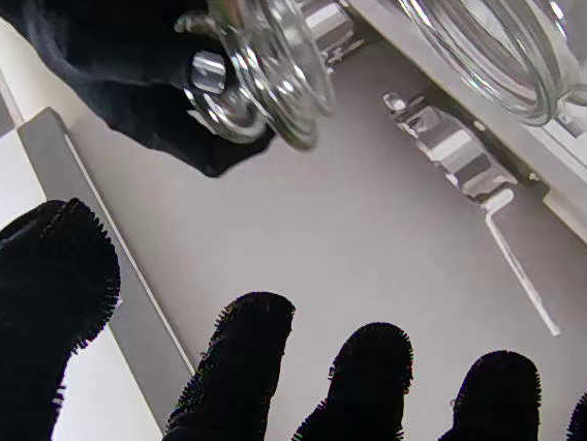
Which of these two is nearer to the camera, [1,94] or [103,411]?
[103,411]

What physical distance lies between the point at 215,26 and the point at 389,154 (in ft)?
1.09

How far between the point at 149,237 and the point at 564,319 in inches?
15.13

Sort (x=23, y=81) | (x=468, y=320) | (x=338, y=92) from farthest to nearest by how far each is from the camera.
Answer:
(x=23, y=81) > (x=338, y=92) > (x=468, y=320)

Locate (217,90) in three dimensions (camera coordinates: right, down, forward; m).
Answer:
(-0.032, -0.054, 0.234)

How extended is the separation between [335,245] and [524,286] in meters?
0.16

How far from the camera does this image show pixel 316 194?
0.54 metres

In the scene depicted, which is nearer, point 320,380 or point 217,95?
point 217,95

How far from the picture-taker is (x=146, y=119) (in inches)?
11.63

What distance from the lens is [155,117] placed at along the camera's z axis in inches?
11.68

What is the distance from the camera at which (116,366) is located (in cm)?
52.6

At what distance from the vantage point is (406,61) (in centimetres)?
55.8

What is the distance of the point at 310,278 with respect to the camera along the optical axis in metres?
0.52

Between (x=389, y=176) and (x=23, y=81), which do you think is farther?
(x=23, y=81)

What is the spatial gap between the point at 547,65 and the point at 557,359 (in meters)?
0.33

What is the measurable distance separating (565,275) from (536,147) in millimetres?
117

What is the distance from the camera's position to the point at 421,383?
1.519ft

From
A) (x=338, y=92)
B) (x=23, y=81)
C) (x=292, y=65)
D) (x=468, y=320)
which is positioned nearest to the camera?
(x=292, y=65)

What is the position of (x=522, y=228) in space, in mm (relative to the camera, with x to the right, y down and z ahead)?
(193, 7, 482)

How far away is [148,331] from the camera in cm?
53.2

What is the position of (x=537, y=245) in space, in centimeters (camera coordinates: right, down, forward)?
(20.3, 2.1, 47.4)

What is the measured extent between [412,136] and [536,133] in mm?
108

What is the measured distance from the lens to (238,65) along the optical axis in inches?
8.79
